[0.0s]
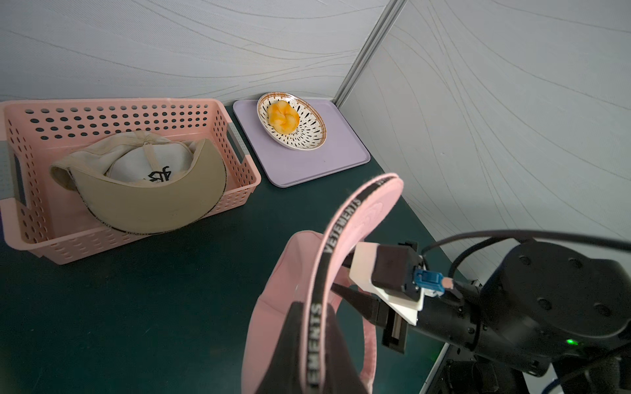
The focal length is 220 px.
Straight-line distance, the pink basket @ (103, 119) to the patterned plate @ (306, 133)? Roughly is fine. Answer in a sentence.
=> The distance is about 0.43 m.
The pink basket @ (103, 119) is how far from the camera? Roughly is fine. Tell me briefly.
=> Approximately 0.37 m.
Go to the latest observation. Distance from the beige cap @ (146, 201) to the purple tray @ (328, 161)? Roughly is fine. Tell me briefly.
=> Around 0.44 m.
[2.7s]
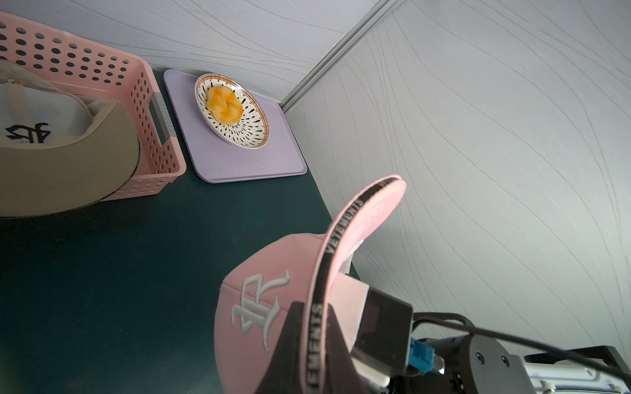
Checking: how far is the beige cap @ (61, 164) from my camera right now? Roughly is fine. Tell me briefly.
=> 0.23 m from the camera.
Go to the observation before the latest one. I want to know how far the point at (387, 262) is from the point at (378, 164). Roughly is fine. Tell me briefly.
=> Roughly 0.62 m in a straight line.
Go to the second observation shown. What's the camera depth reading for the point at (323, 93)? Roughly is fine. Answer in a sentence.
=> Its depth is about 0.78 m.
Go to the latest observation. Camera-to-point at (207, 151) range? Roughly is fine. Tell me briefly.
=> Somewhere near 0.48 m.
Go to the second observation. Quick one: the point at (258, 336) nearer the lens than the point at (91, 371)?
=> yep
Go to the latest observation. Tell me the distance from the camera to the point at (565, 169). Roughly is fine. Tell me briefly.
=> About 0.49 m from the camera.
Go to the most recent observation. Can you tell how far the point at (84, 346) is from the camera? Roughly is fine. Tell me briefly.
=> Roughly 0.25 m from the viewpoint.
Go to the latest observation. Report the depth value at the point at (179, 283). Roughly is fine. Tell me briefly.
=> About 0.34 m.
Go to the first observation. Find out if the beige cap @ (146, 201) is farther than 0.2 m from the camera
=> yep
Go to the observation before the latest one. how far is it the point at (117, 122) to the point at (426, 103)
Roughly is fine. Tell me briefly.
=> About 0.74 m, straight-line.
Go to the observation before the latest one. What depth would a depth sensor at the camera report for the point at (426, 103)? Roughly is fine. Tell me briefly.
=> 0.65 m from the camera.
